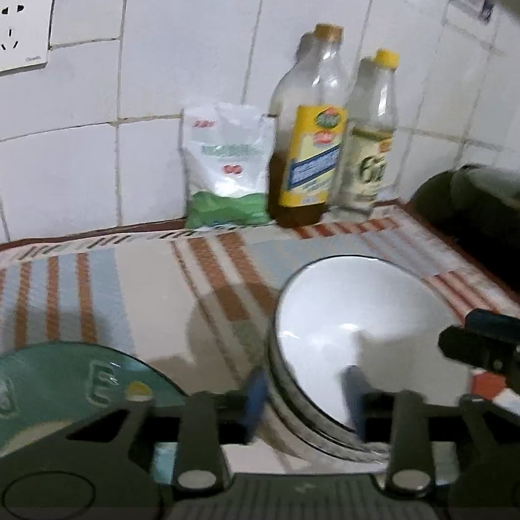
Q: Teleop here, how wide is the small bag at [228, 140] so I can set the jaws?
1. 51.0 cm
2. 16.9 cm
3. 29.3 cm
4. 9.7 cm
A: 4
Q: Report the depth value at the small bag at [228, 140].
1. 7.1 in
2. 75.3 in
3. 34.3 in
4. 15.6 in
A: 4
